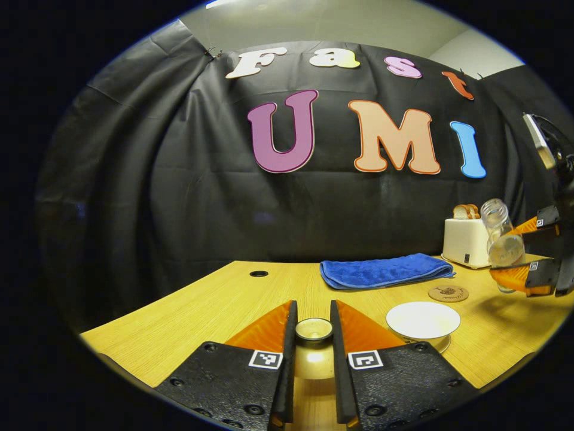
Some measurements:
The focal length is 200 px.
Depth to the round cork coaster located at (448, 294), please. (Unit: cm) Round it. 24 centimeters
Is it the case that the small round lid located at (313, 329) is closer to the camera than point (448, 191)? yes
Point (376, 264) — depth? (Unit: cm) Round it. 44 centimeters
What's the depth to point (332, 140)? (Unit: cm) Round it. 58 centimeters
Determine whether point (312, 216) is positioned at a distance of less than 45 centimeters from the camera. no
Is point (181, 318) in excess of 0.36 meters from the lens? no
